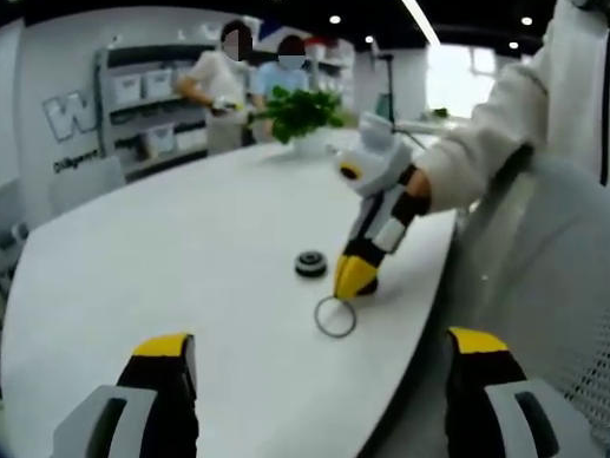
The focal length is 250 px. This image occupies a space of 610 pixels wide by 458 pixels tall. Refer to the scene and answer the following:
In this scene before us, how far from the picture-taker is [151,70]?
189.8 centimetres

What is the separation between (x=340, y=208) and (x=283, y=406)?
40.7 centimetres

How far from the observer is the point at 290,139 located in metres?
0.97

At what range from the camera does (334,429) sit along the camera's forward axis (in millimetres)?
146

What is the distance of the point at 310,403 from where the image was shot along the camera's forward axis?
0.555ft

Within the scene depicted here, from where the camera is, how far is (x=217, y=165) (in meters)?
1.04

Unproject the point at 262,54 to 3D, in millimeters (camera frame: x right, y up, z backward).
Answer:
(-558, 2167, -2558)

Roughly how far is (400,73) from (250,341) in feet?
18.40

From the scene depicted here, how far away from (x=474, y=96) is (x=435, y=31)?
4.903ft

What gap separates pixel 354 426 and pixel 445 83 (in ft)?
17.87

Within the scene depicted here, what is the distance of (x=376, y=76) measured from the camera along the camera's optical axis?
4.30 metres

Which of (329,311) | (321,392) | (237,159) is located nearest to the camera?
(321,392)

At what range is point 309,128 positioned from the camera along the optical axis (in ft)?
2.94

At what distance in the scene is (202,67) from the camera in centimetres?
140.0

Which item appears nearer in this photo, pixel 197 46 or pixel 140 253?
pixel 140 253

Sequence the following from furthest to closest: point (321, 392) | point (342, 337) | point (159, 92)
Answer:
1. point (159, 92)
2. point (342, 337)
3. point (321, 392)

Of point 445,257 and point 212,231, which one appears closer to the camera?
point 445,257

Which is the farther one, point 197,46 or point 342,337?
point 197,46

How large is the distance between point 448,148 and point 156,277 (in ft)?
1.46

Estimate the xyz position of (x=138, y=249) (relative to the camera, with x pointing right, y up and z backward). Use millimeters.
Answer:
(-323, -43, -408)

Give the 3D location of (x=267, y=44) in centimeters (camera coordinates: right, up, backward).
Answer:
(-59.0, 270.4, -292.9)

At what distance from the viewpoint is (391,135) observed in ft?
0.79

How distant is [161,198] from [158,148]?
1.84 meters
